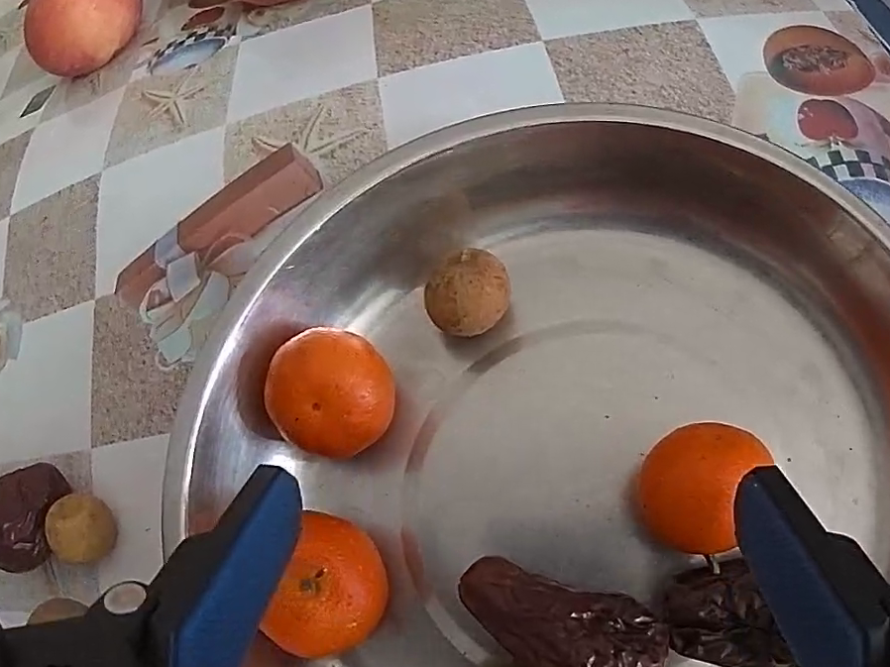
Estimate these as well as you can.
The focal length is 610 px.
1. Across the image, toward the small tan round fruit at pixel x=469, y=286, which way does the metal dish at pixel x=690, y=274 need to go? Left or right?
Left
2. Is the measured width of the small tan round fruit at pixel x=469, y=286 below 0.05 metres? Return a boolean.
True
